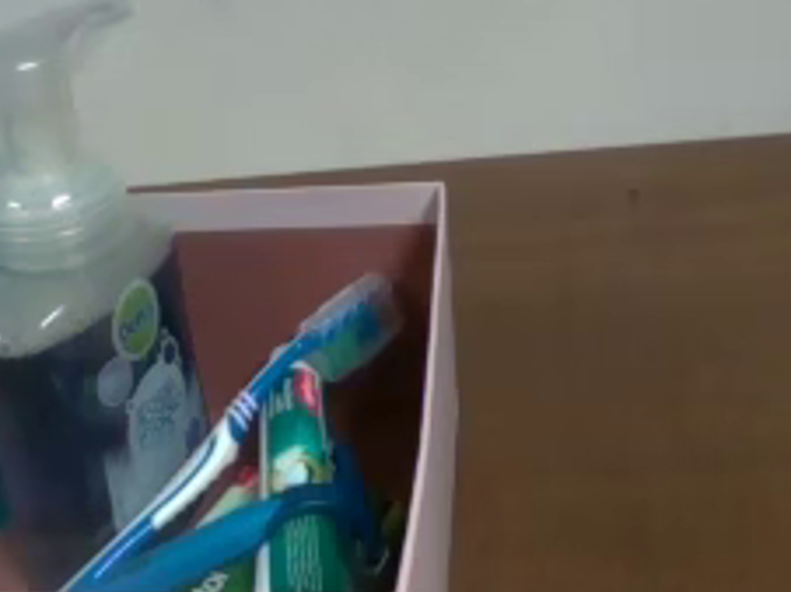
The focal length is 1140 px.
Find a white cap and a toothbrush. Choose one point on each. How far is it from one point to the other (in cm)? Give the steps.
White cap: at (54, 201), depth ~ 31.6 cm
Toothbrush: at (351, 327), depth ~ 38.7 cm
Difference in the image plane ~ 9.4 cm
Depth difference = 38.7 - 31.6 = 7.1 cm
Distance = sqrt(difference in the image plane**2 + depth difference**2) = sqrt(9.4**2 + 7.1**2) = 11.8 cm
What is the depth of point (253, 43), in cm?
60.9
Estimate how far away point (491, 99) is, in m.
0.617
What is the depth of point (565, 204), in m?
0.564
